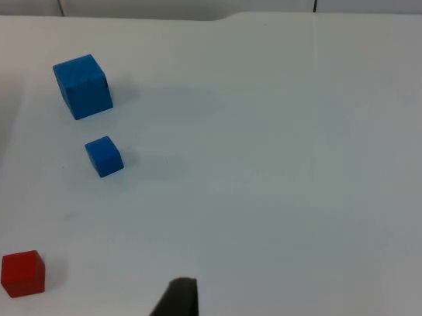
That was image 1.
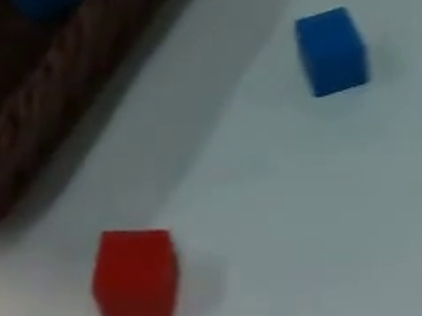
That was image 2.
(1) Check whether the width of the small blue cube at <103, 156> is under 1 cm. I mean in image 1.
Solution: no
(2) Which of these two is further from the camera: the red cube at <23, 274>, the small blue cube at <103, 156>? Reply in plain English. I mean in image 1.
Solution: It's the small blue cube.
